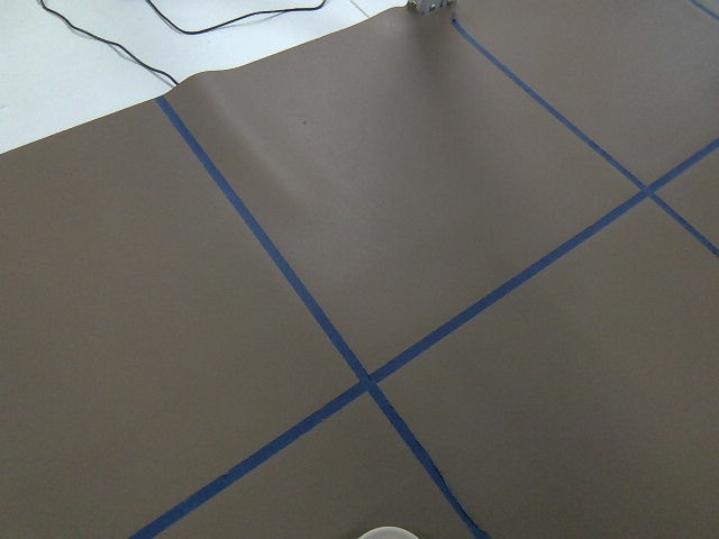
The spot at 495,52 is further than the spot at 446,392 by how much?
Looks like 24.2 cm.
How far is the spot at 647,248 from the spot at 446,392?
About 28.4 cm apart.
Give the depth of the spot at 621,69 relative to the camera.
Depth: 70.4 cm.
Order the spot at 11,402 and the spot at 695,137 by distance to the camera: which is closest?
The spot at 11,402 sits closer.
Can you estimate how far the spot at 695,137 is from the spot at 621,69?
That's roughly 13.6 cm.
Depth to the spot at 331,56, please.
Around 65.1 cm.
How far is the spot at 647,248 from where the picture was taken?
About 55.4 cm.
